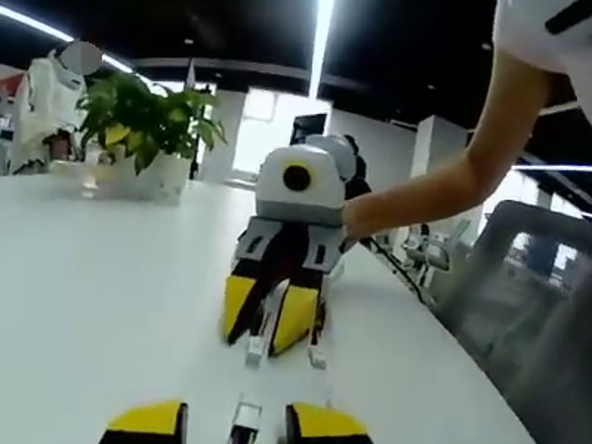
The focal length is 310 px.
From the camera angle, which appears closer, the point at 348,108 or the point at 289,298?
the point at 289,298

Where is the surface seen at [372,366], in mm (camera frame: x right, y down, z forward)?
(54, 94, 190)

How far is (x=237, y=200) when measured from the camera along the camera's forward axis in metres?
1.04

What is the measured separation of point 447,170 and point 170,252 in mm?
365

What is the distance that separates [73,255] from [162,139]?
459 mm

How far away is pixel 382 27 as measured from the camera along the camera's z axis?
2.89 metres

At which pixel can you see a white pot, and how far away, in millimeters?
[165,176], 668 millimeters

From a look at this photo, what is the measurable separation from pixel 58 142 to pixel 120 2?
3085 mm

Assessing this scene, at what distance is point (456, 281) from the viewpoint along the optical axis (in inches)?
13.81

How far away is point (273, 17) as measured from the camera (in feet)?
10.27

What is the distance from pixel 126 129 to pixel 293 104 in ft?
16.73

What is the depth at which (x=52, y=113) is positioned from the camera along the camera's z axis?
100.8cm

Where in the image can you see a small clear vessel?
(89, 176)

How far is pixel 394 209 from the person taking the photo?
0.37m

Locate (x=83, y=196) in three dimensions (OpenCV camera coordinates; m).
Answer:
(-0.461, -0.070, 0.573)

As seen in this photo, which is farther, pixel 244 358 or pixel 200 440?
pixel 244 358

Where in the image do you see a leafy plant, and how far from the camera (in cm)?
(142,114), 60.5 cm

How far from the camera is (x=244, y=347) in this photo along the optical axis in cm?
18.1

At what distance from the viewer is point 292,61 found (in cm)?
427.8

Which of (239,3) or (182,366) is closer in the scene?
(182,366)
